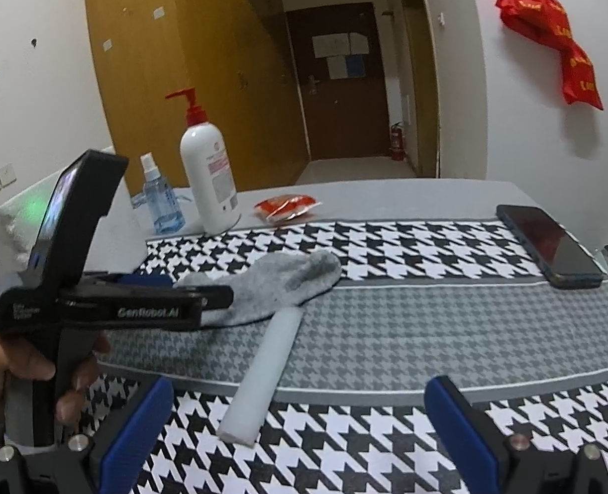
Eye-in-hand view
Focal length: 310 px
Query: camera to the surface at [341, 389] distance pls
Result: about 17 cm
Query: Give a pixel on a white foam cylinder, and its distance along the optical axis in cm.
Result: [265, 374], 17 cm
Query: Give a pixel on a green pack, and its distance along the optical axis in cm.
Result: I don't see the green pack anywhere in the frame.
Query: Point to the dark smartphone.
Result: [549, 245]
